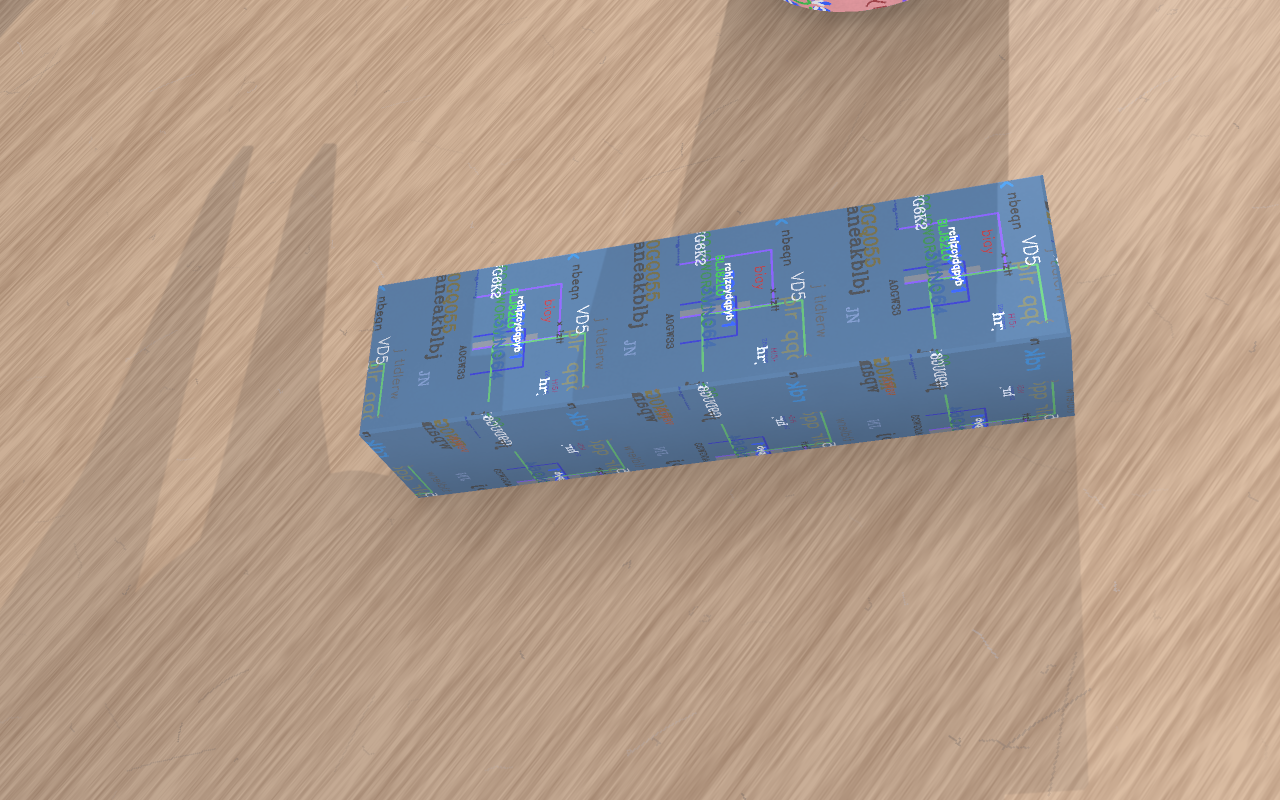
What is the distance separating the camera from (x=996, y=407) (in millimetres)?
344

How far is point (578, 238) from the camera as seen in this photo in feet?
1.386

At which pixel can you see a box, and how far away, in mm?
(725, 344), 341 mm

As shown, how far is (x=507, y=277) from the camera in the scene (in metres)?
0.371

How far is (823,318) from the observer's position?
33.7 centimetres

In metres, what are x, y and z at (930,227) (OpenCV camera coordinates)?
(0.071, -0.042, 0.341)

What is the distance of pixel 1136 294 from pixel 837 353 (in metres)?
0.088

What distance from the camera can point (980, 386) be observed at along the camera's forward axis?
1.102ft

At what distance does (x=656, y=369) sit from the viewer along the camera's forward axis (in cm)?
34.3

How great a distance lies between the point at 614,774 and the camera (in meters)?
0.336

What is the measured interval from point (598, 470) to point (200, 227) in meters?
0.185

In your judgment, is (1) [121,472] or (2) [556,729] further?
(1) [121,472]

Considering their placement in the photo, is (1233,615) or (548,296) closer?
(1233,615)

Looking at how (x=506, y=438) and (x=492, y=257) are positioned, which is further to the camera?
(x=492, y=257)

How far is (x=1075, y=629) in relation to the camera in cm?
32.2

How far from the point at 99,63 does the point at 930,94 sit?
31.8cm

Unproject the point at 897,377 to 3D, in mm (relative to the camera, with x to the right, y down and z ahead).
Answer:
(61, -5, 333)

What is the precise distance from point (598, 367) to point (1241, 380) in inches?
6.18
